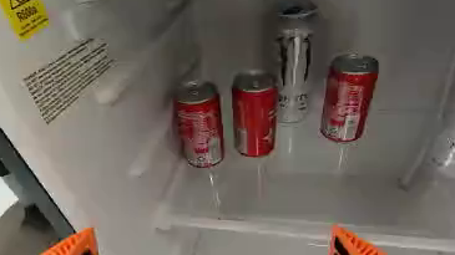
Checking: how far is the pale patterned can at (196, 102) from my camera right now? Approx. 34.5 centimetres.
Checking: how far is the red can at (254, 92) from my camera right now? Approx. 34.8 centimetres.
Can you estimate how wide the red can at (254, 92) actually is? Approx. 5.3 centimetres.
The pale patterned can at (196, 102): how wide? Approx. 5.6 centimetres.
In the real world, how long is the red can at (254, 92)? Approx. 11.1 centimetres.
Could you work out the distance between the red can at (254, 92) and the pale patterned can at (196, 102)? Approx. 6.9 centimetres.
